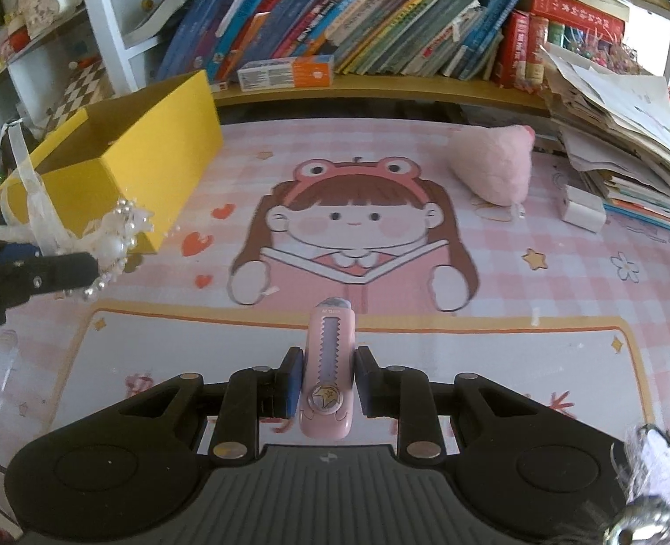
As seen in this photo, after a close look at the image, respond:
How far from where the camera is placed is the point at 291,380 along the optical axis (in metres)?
0.09

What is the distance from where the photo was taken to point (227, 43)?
0.43 meters

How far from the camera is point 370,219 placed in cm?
30.4

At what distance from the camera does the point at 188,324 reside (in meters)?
0.24

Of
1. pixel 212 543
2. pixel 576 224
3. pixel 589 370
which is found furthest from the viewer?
pixel 576 224

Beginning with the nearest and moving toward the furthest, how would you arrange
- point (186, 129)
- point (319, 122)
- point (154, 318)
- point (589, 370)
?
1. point (589, 370)
2. point (154, 318)
3. point (186, 129)
4. point (319, 122)

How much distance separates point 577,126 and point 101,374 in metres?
0.58

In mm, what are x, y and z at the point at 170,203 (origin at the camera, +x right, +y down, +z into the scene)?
(-174, -74, 313)

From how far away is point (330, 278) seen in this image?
0.26 meters

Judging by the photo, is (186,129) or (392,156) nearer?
(186,129)

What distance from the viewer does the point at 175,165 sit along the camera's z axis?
31.5 centimetres

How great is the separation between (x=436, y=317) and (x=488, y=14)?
0.48 meters

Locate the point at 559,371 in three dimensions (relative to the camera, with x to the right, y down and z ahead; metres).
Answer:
(0.168, 0.073, 0.195)

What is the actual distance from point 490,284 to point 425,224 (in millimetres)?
84

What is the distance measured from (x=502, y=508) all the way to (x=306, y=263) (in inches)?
9.74

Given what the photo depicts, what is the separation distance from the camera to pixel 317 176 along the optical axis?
0.35 m

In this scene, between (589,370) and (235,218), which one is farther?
(235,218)

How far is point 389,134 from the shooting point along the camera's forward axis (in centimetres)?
40.8

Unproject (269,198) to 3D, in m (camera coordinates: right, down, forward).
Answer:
(-0.068, -0.078, 0.335)

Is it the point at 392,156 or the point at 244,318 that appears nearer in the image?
the point at 244,318

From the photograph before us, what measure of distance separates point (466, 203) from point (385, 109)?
0.40 meters

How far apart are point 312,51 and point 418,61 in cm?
17.3

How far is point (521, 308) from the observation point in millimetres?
233
